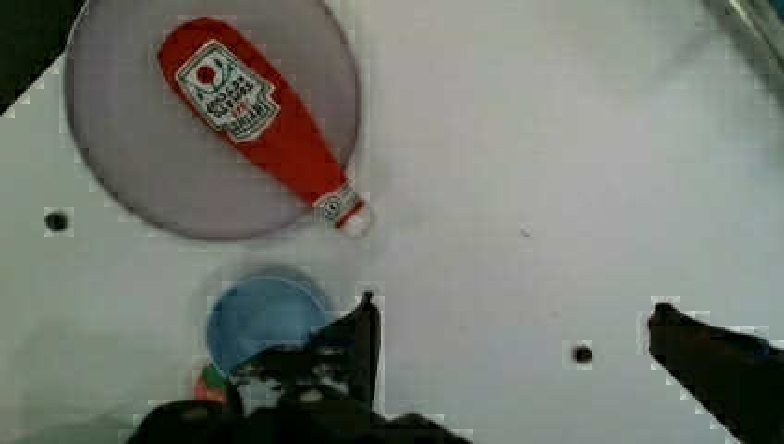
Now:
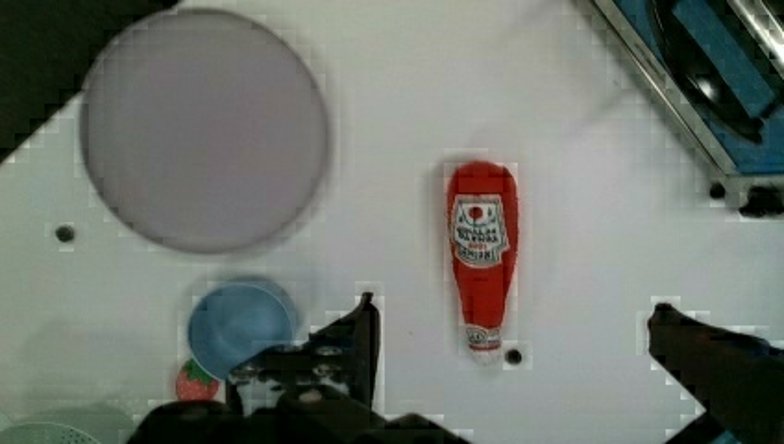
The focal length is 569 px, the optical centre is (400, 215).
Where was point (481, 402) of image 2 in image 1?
out of view
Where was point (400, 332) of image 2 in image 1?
hidden
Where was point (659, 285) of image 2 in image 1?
hidden
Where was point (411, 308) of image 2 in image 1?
hidden
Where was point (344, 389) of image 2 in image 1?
on the gripper
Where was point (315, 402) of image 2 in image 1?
on the gripper
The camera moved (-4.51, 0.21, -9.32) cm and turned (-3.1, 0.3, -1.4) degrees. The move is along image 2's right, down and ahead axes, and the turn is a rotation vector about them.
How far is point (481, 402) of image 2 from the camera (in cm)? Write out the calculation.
Same point in image 1: out of view, so can't triangulate
Estimated depth ≈ 52.8 cm
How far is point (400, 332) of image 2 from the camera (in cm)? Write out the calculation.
Same point in image 1: hidden, so can't triangulate
Estimated depth ≈ 52.9 cm
